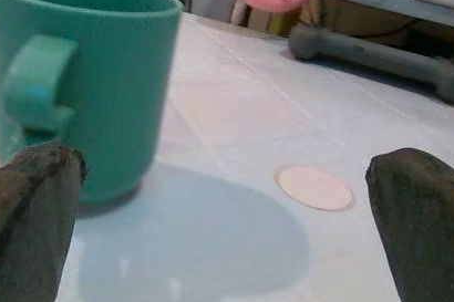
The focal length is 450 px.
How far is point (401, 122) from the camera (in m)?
0.400
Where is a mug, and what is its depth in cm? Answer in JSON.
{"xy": [78, 42], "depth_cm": 15.6}
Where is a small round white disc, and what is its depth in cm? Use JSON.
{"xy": [315, 187], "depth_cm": 27.2}
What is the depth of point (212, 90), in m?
0.384
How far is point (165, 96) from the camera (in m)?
0.202
